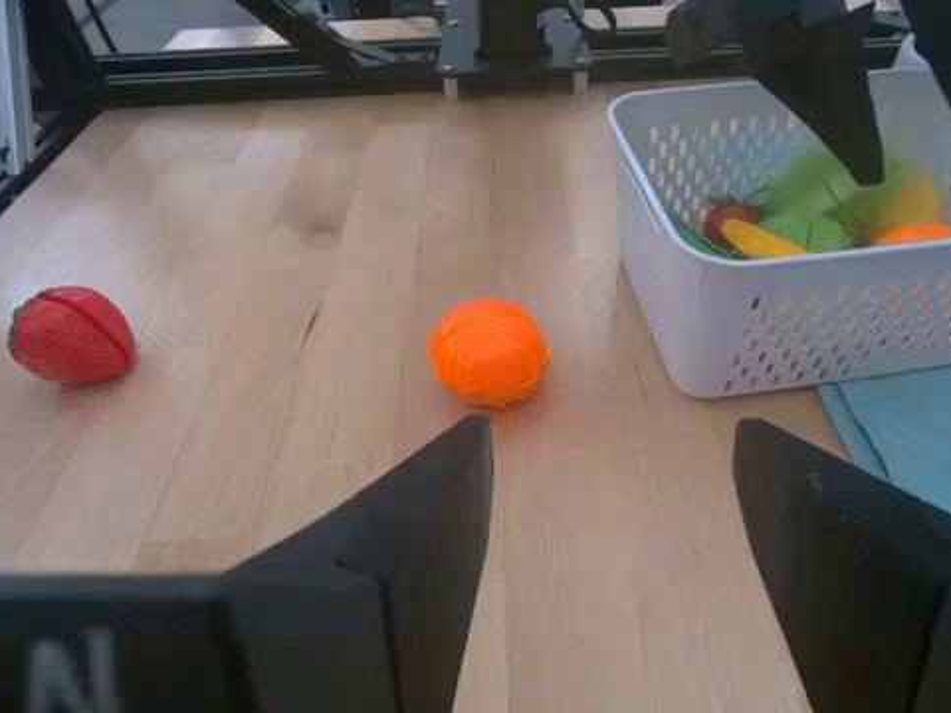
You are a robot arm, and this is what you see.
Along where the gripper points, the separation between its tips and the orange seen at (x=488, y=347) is 0.164 m.
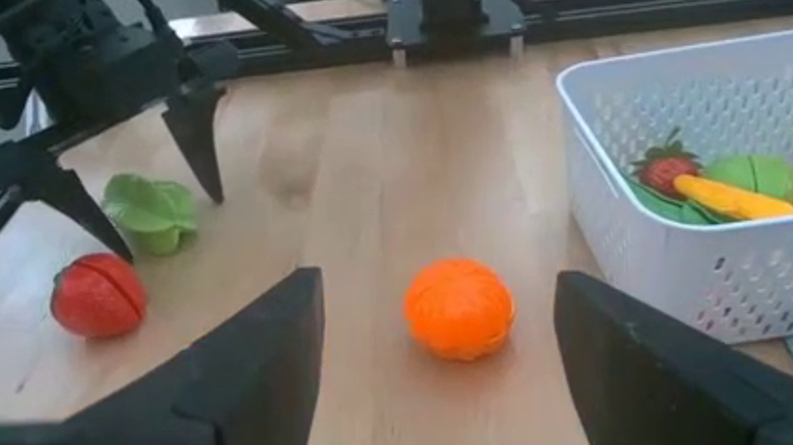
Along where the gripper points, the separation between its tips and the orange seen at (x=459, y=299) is 0.160 m.
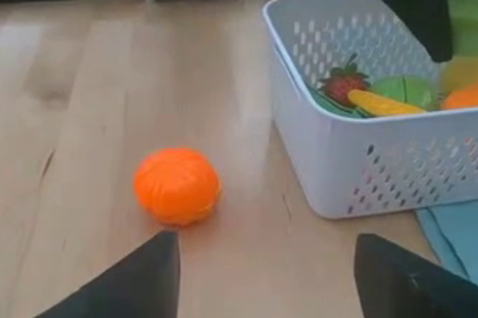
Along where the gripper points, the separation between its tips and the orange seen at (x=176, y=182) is 0.164 m.
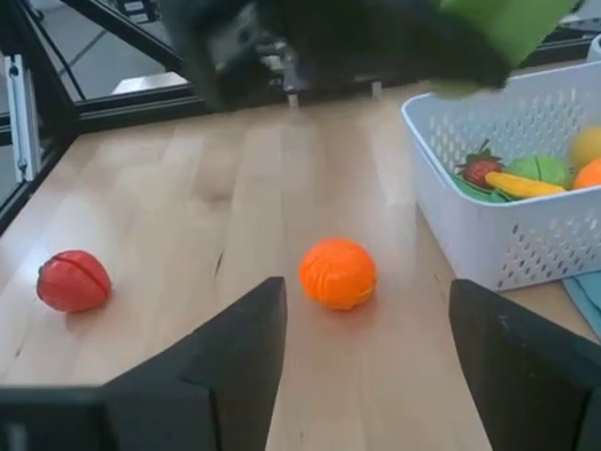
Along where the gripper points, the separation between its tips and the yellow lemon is 0.250 m.
